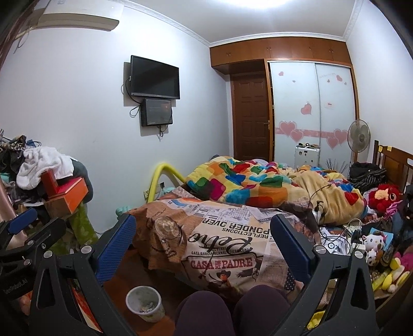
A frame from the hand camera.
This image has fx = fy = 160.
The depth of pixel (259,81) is 2.7 m.
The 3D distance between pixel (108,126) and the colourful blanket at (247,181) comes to 1.2 m.
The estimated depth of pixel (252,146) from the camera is 3.2 m.
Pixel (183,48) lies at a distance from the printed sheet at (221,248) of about 2.5 m.
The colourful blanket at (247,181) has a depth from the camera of 1.2 m.
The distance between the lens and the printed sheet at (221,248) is 0.6 m.
